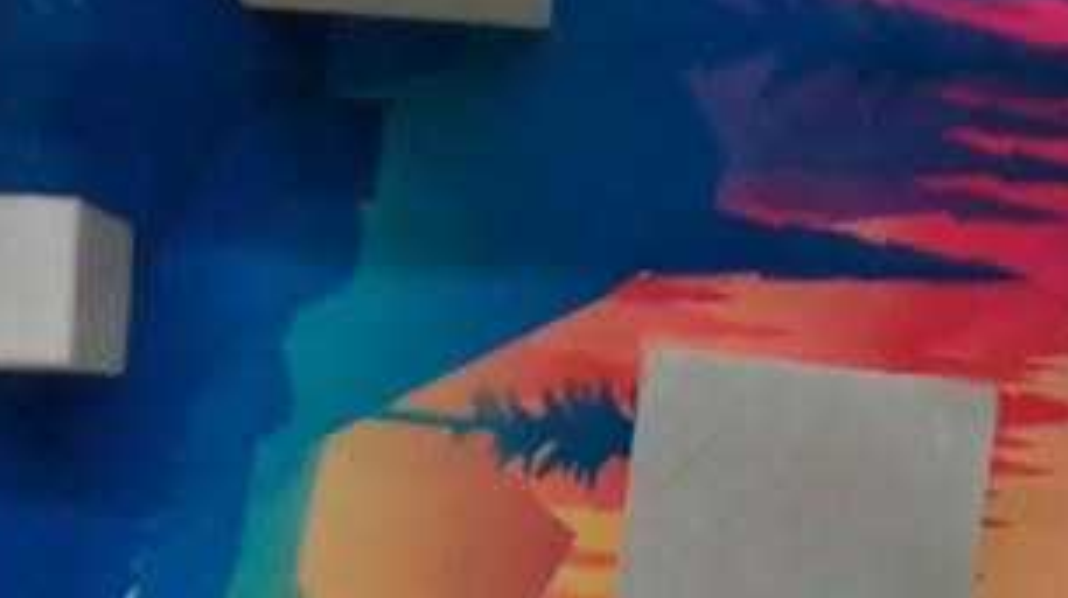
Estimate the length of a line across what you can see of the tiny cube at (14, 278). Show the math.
True size ≈ 3.0 cm
Edge pixels: (10, 369), (19, 198)
Size in pixels = √((19 − 10)² + (369 − 198)²) = 171 px
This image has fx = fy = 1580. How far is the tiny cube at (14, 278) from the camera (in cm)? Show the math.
Distance = focal length × true size / size in pixels = 1580 × 3.0 / 171 = 27.7 cm
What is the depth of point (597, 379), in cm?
31.5
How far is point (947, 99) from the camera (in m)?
0.319
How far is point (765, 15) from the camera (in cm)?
31.6
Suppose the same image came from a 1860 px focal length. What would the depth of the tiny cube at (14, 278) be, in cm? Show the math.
Distance = focal length × true size / size in pixels = 1860 × 3.0 / 171 = 32.6 cm
